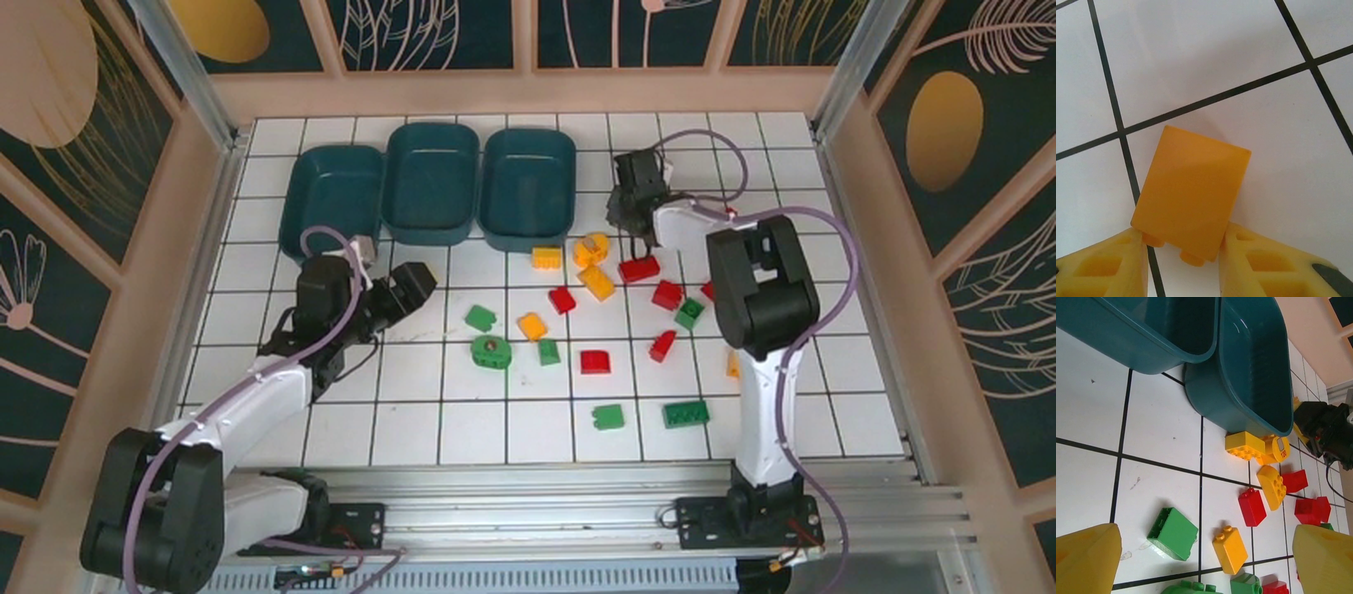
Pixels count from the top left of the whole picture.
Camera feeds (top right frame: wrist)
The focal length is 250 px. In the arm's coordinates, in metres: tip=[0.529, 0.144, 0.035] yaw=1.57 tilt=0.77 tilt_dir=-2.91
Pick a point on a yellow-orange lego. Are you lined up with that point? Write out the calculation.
Yellow-orange lego: at (1191, 189)
Spot straight below the gripper: (1182, 241)
Error right in the image ≈ 0.007 m
Error up in the image ≈ 0.018 m
Image right, in the arm's axes = (cos(yaw), sin(yaw)) = (cos(1.57), sin(1.57)) = (0.001, 1.000)
Image up, in the arm's axes = (-sin(yaw), cos(yaw)) = (-1.000, 0.001)
Move = error right × image right + error up × image up = 0.007 × (0.001, 1.000) + 0.018 × (-1.000, 0.001) = (-0.018, 0.007) m
New position = tip + move = (0.529, 0.144) + (-0.018, 0.007) = (0.511, 0.151) m
Distance to move = √((-0.018)² + 0.007²) = 0.019 m
Lined up (within 0.02 m)? 0.019 < 0.02, so yes
